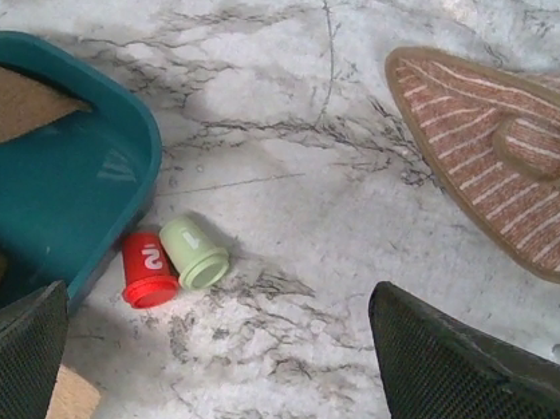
**Question:** How far is the dark teal storage basket at (50, 198) from where the picture was taken in inches?
**Answer:** 14.8 inches

**Question:** does the tan felt cloth at (543, 155) fall within 20 inches of gripper tips
True or false?
**Answer:** true

**Question:** Before grasping the dark teal storage basket at (50, 198), should you move the gripper right? True or false?
**Answer:** false

